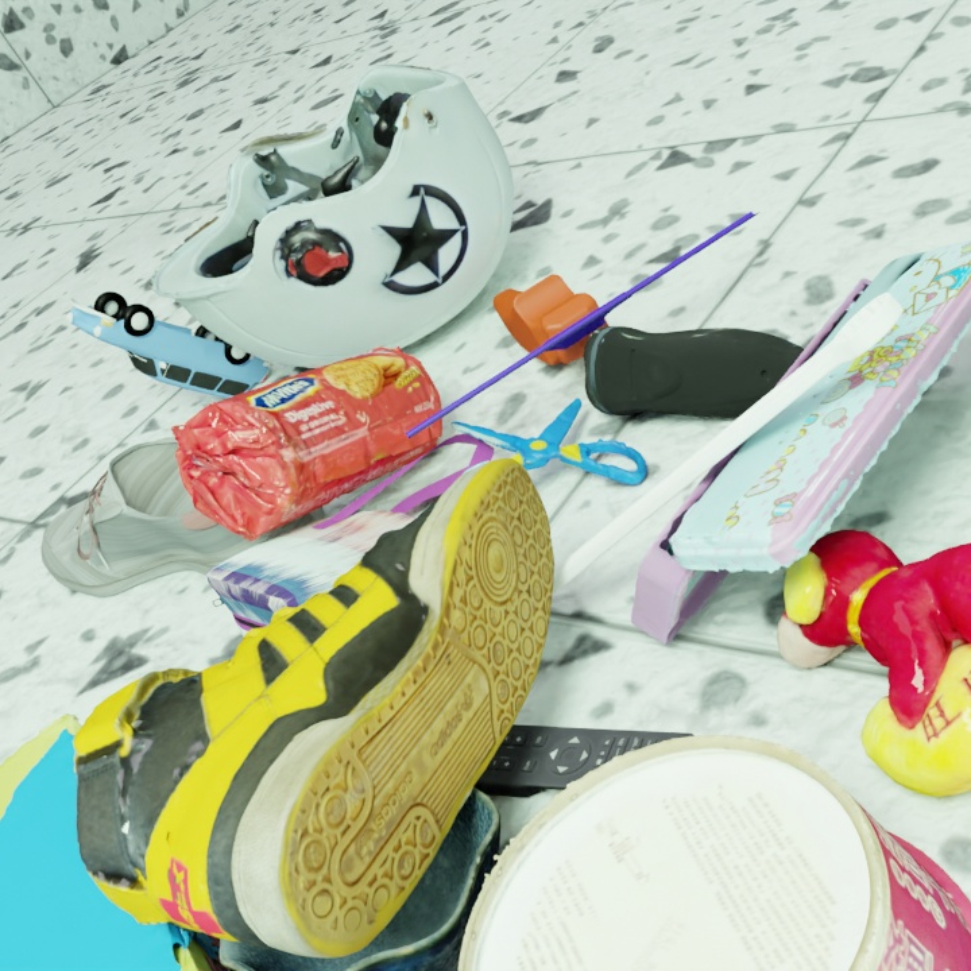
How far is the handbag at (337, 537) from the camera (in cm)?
69.1
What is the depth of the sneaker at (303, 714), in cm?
49.4
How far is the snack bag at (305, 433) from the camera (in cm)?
73.2
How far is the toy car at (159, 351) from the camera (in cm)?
94.7
